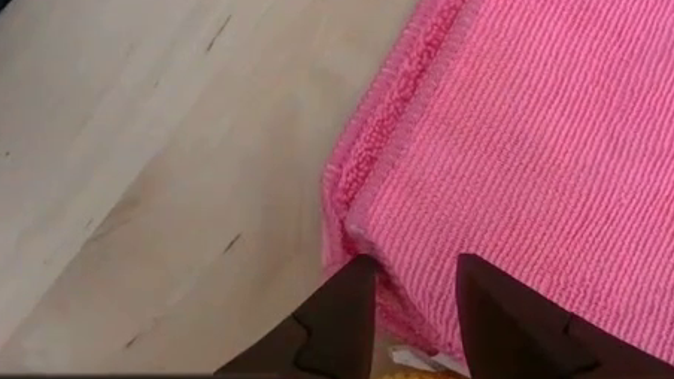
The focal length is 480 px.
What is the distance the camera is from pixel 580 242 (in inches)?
4.85

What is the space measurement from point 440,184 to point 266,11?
0.224ft

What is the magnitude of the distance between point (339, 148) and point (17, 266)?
3.38 inches

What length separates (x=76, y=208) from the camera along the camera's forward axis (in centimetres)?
12.9

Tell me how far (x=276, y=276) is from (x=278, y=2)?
0.249 ft

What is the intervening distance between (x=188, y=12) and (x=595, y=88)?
4.53 inches

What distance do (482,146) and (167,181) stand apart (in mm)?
84

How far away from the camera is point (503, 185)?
12.6 cm

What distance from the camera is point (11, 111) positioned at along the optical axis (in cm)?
13.2

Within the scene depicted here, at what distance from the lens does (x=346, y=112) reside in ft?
0.44

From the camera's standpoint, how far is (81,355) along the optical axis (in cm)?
12.5

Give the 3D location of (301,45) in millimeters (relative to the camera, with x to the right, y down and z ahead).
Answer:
(-9, -40, 136)

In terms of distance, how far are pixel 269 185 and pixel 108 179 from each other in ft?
0.14

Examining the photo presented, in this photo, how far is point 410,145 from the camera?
0.13 m

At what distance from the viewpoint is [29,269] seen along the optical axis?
0.13 meters

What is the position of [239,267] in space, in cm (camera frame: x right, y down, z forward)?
(-2.5, 2.0, 12.8)

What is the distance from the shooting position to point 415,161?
127 millimetres

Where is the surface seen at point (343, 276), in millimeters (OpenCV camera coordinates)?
(1, 16, 92)
